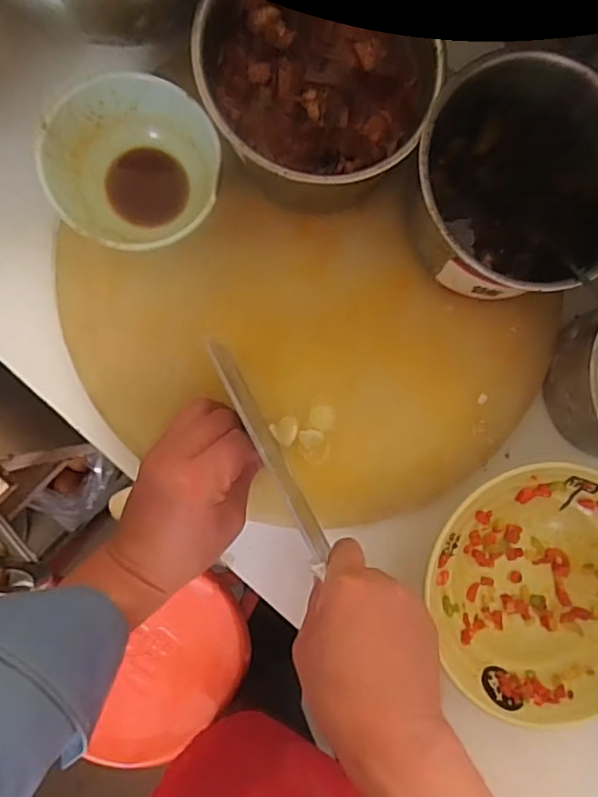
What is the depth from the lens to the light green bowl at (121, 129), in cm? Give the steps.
Edge pixels: (35, 161), (221, 161)
Real size across the line of sight ≈ 13.4 cm
Size in pixels = 221 - 35 = 186 px
Focal length ≈ 560 px
Depth = focal length × real size / size in pixels = 560 × 13.4 / 186 = 40.3 cm
